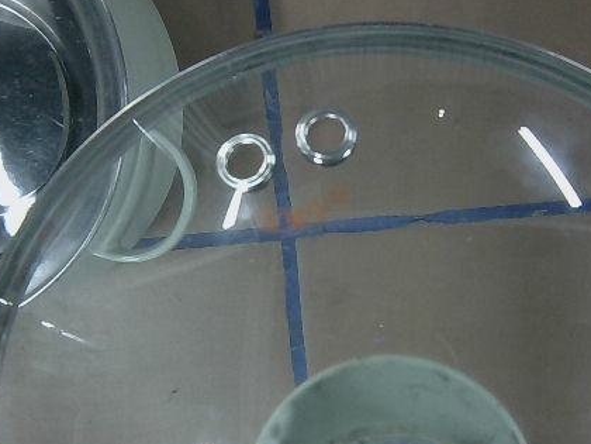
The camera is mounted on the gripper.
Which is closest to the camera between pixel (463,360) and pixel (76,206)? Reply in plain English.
When pixel (463,360) and pixel (76,206) are compared by distance to the camera, the closer is pixel (76,206).
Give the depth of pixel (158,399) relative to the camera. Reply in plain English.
Relative to the camera, pixel (158,399) sits at a depth of 0.424 m.
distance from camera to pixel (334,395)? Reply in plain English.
Pixel (334,395) is at a depth of 0.152 m.
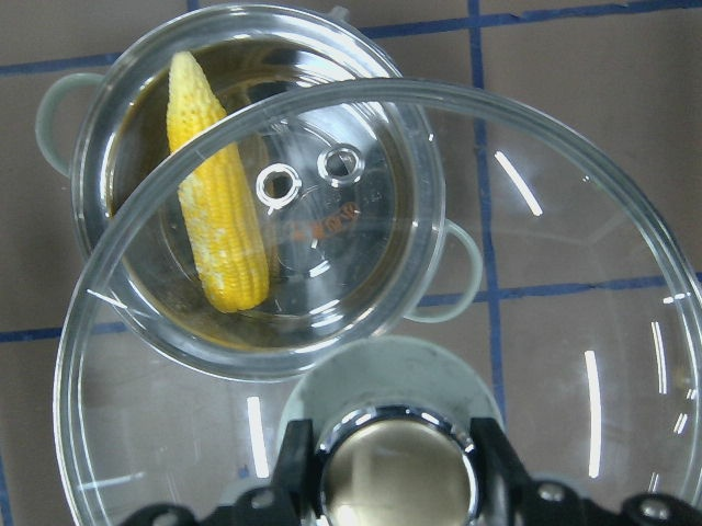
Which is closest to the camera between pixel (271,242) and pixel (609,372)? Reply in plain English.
When pixel (271,242) and pixel (609,372) are compared by distance to the camera, the closer is pixel (271,242).
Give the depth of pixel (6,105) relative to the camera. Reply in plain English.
Relative to the camera, pixel (6,105) sits at a depth of 0.452 m.
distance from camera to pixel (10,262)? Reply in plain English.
Pixel (10,262) is at a depth of 0.467 m.
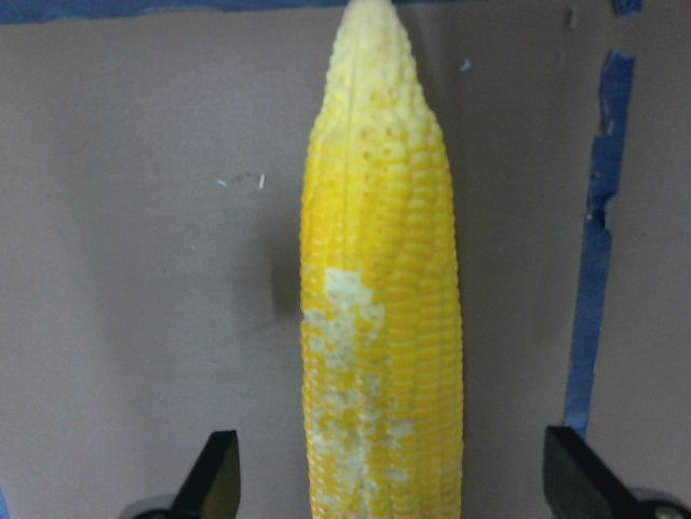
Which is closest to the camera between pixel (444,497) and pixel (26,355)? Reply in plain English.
When pixel (444,497) and pixel (26,355) are compared by distance to the camera, the closer is pixel (444,497).
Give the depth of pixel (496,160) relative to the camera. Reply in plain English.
Relative to the camera, pixel (496,160) sits at a depth of 0.164 m.
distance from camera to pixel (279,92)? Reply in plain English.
Pixel (279,92) is at a depth of 0.157 m.
